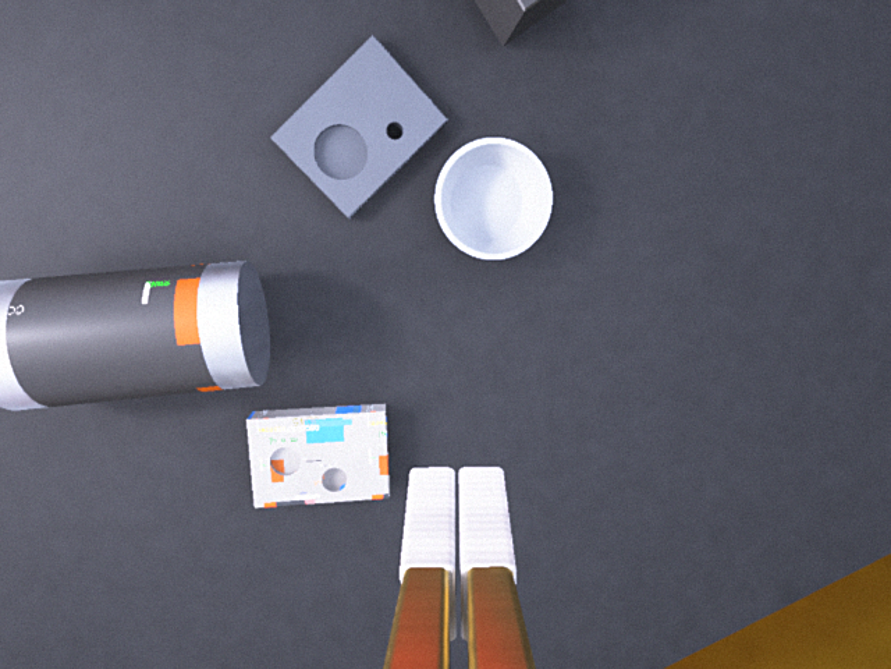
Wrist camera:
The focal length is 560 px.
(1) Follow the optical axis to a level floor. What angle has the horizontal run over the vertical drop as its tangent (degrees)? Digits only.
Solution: 11
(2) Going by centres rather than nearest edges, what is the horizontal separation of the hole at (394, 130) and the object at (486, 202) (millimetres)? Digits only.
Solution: 54
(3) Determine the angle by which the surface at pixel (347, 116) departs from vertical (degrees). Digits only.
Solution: 89
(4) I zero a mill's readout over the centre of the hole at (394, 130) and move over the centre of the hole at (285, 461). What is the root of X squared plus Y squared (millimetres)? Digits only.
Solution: 165
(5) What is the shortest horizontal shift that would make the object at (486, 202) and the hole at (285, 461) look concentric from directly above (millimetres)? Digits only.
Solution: 159
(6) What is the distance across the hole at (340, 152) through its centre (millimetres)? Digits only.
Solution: 25
